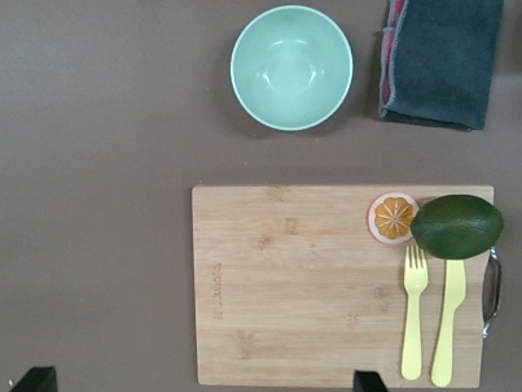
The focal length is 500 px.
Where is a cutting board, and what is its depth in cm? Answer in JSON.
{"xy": [292, 290], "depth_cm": 57.2}
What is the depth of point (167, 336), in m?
0.60
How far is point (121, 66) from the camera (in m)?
0.56
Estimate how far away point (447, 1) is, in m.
0.51
